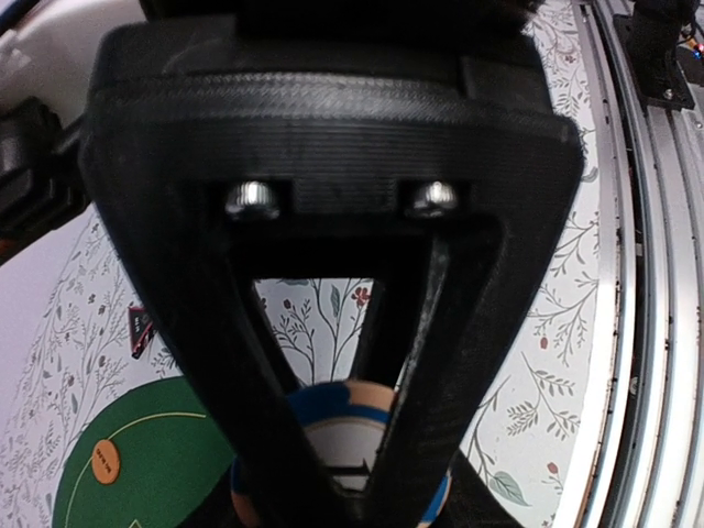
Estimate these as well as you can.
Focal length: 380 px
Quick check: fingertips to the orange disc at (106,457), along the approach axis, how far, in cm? ~11.9 cm
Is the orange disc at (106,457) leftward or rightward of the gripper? Left
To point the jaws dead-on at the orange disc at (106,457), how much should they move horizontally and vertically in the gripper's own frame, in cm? Left: 25.7 cm; down: 23.1 cm
